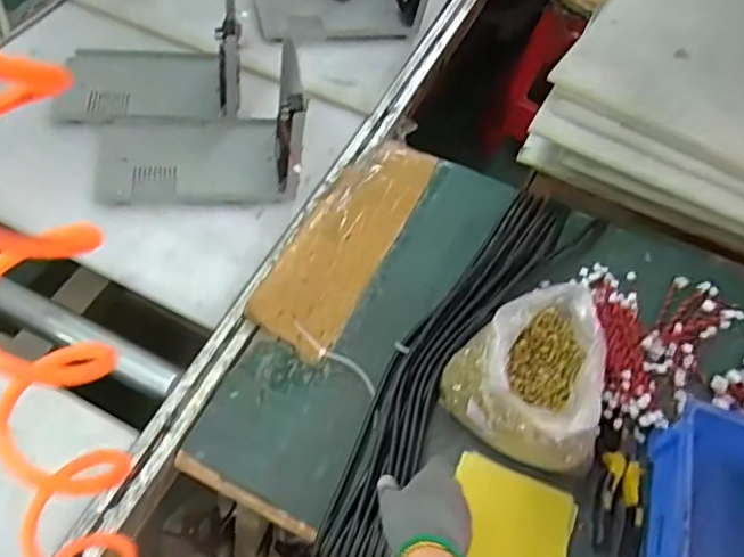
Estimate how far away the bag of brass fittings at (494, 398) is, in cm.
70.8
